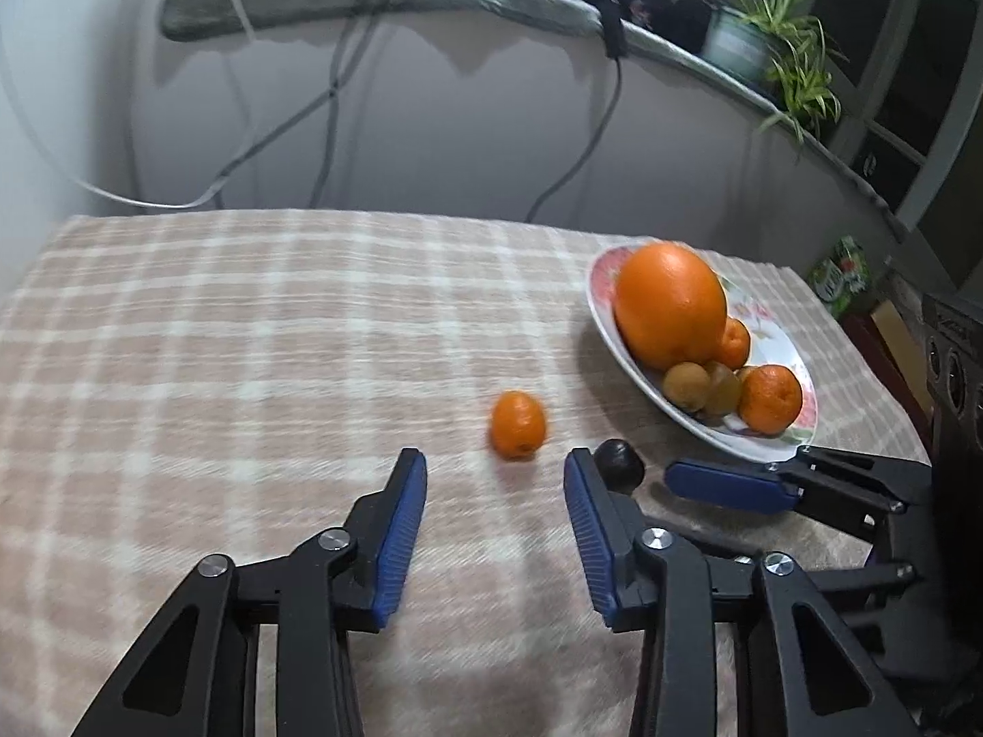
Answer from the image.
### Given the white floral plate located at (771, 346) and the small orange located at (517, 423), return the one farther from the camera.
The white floral plate

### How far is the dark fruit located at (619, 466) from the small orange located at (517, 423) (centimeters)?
4.8 centimetres

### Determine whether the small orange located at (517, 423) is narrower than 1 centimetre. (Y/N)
N

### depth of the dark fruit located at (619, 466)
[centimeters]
16.8 centimetres

